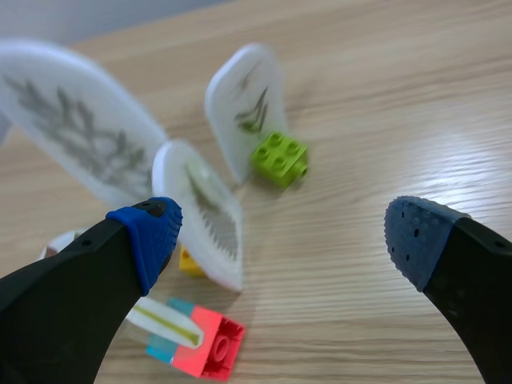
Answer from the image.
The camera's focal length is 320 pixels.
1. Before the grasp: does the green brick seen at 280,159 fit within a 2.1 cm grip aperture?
no
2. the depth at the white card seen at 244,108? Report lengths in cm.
19.8
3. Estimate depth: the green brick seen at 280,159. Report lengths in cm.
22.5
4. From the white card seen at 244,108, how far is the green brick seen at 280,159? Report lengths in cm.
4.7
